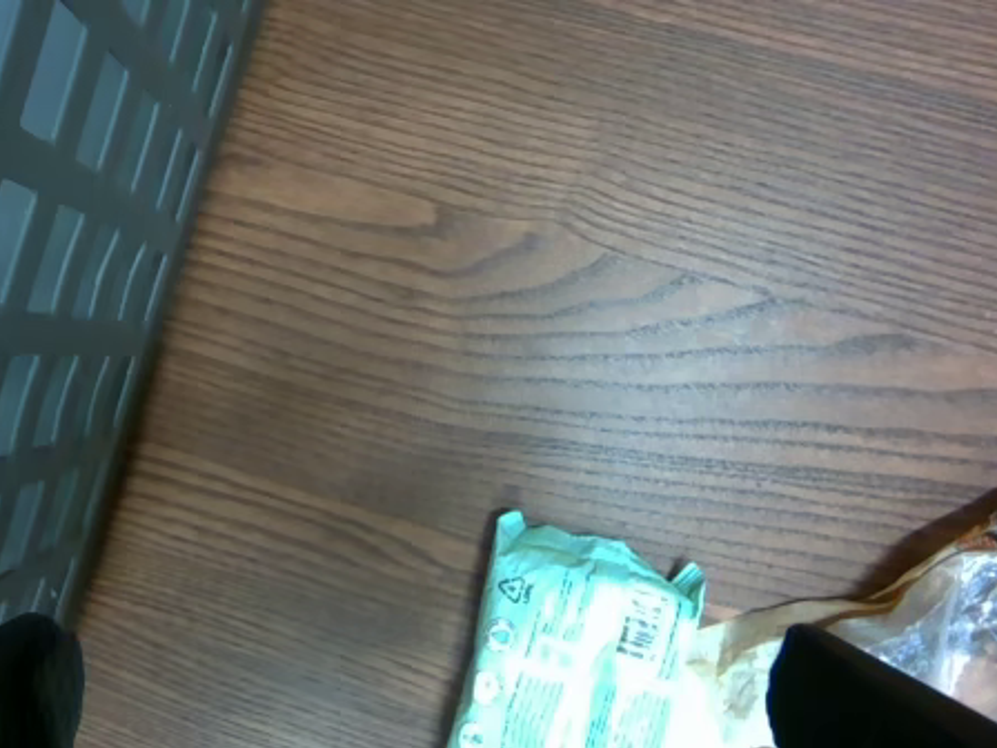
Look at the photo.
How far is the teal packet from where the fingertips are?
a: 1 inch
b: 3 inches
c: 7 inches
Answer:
c
